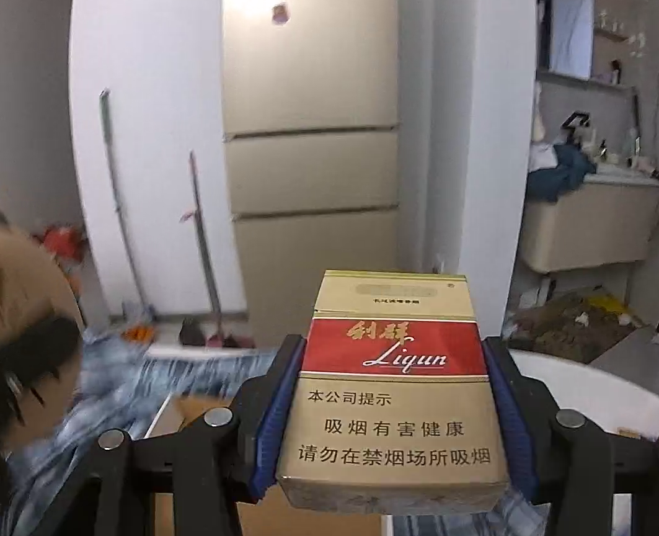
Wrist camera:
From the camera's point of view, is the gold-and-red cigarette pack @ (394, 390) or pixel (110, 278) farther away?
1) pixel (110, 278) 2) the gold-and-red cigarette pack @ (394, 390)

1) pixel (110, 278)

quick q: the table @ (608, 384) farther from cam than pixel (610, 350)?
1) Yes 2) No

2) No

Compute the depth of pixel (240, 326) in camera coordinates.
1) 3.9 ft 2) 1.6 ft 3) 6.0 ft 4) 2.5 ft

3) 6.0 ft

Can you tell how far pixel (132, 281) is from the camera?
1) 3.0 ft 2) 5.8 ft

2) 5.8 ft

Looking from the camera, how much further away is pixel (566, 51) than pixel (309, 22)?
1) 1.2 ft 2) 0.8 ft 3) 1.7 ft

3) 1.7 ft

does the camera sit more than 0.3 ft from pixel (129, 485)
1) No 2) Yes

1) No

